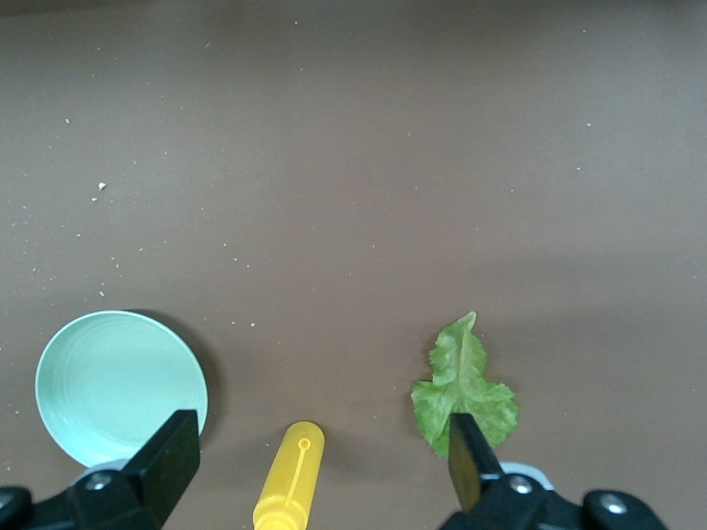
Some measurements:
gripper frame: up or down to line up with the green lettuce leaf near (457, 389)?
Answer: Down
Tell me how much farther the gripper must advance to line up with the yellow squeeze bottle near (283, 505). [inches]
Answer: 7.1 inches
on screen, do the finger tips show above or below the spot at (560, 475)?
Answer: Above
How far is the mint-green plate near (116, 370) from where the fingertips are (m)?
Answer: 0.430 metres
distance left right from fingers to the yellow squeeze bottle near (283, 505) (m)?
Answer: Left by 0.050 metres
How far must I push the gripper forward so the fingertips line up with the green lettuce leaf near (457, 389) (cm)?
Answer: 30.2 centimetres
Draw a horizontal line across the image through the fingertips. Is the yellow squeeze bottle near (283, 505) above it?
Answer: No
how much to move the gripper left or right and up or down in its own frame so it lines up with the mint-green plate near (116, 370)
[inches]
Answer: Left by 10.5 inches, down by 3.9 inches
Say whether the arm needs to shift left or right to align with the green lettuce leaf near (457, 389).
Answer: Right
